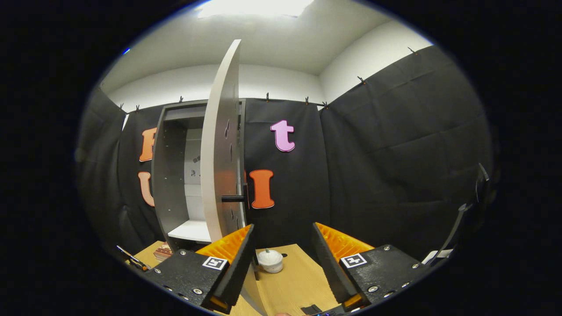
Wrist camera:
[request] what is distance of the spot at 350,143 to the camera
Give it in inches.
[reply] roughly 28.8 inches
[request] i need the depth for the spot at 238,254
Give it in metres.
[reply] roughly 0.082 metres
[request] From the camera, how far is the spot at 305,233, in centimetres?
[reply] roughly 73.9 centimetres
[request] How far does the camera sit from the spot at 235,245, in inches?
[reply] roughly 3.9 inches
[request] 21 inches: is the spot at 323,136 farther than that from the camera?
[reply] yes
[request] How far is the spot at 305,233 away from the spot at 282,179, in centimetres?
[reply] roughly 41.1 centimetres
